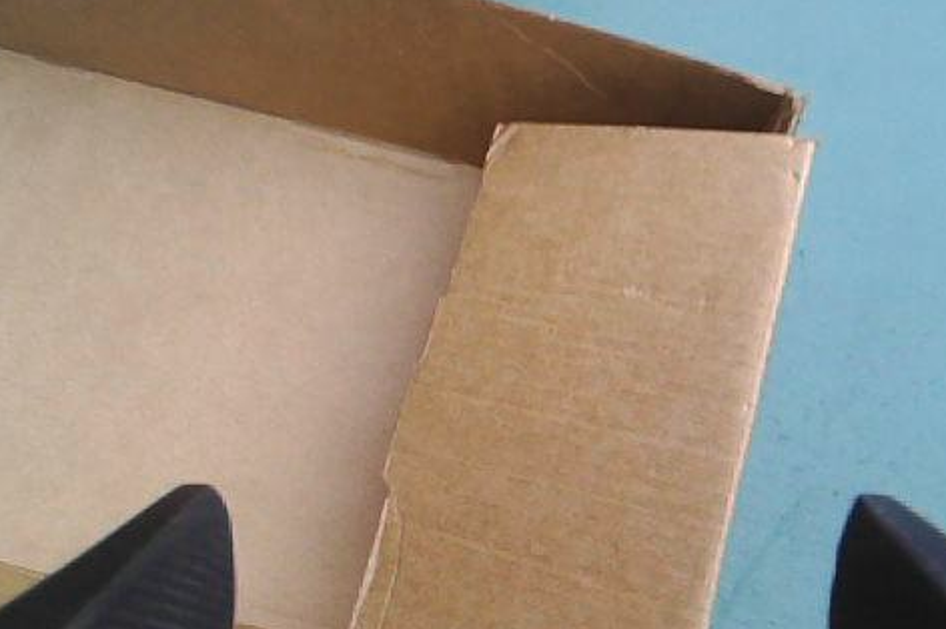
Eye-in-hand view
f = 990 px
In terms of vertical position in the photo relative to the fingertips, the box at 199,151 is further up.
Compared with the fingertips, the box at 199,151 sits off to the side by 12.2 centimetres left.
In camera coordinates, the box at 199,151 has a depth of 36.6 centimetres.
